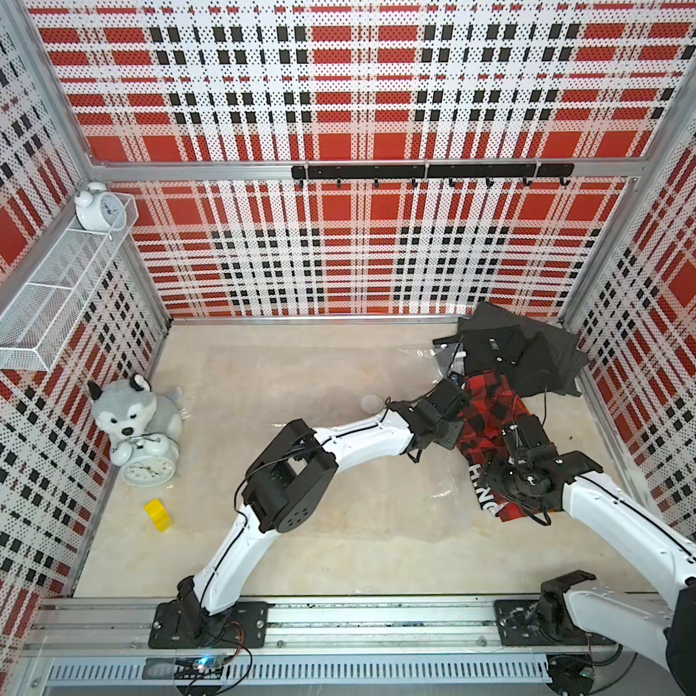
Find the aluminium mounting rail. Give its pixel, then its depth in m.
(443, 627), 0.761 m
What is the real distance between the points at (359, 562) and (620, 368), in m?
0.779
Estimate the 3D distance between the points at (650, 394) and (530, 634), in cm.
57.7
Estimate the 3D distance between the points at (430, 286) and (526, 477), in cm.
71.2
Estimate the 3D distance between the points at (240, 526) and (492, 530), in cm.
52.8
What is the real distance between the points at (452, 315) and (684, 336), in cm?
56.5
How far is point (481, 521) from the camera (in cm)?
87.0
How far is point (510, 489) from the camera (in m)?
0.750
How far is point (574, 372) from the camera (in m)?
1.091
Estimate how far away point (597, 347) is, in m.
1.142
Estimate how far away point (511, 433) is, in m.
0.702
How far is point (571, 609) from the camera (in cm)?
63.0
